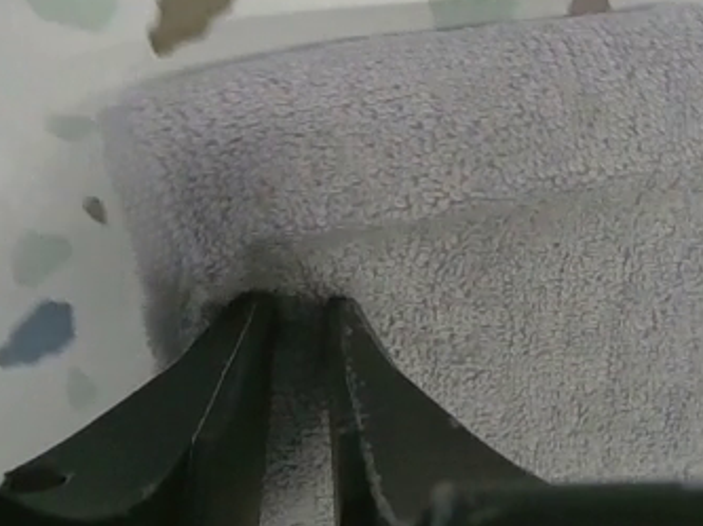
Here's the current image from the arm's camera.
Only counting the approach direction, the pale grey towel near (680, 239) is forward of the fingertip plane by 1.8 centimeters.
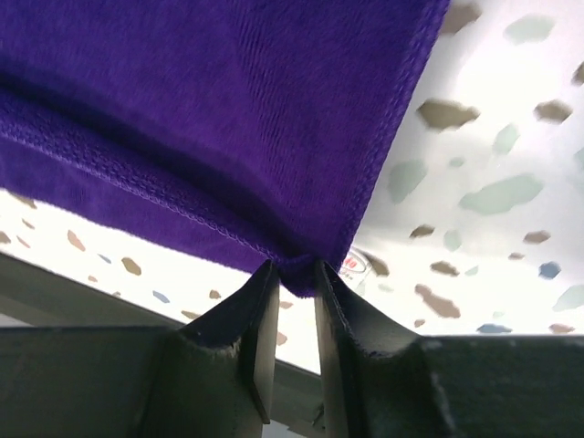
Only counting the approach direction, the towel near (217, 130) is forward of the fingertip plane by 3.8 centimeters.
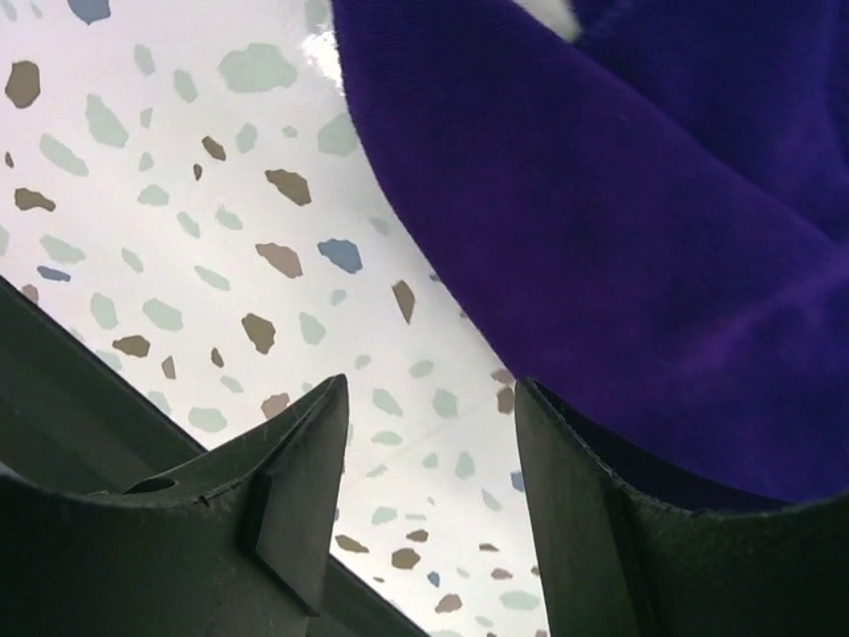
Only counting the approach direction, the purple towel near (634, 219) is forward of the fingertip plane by 4.6 centimeters.
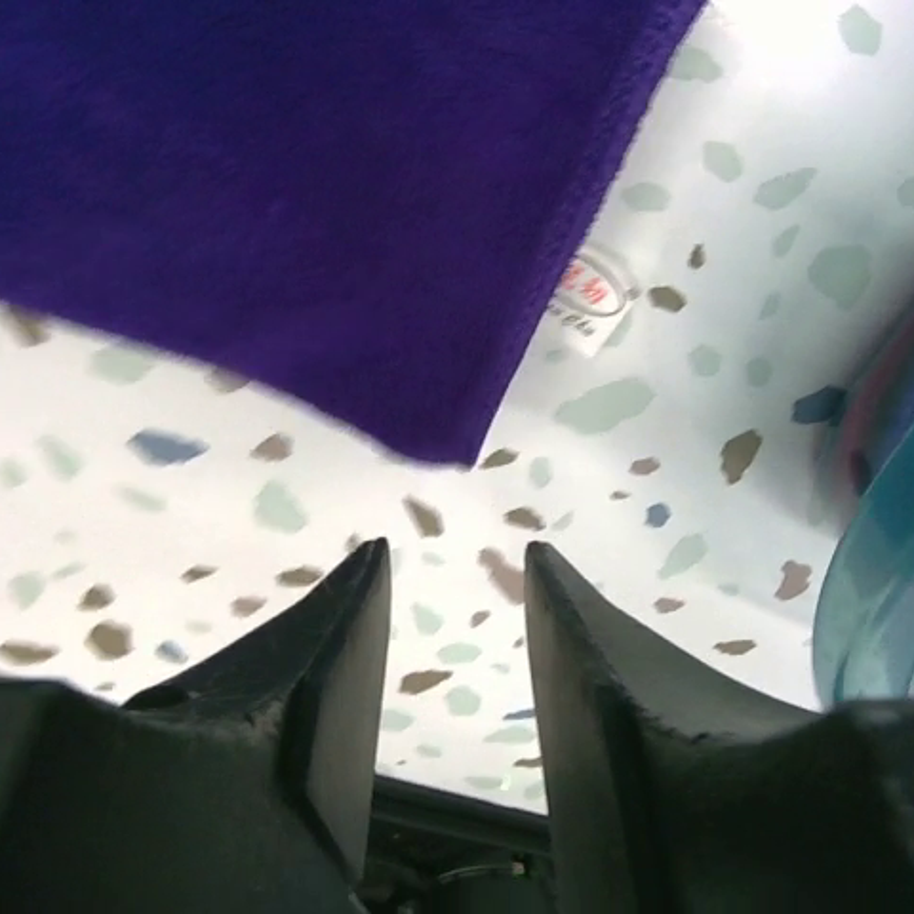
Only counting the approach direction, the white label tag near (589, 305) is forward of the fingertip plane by 7.3 centimeters.
